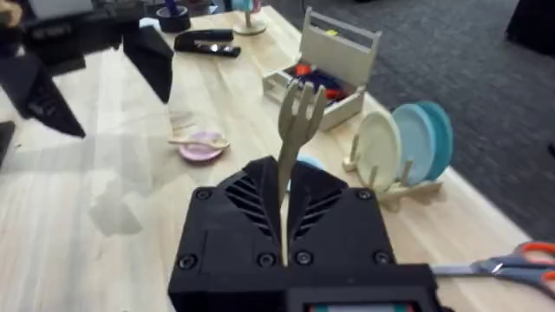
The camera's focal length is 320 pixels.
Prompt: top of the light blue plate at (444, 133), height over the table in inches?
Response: 4.7

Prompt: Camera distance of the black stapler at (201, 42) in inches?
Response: 33.4

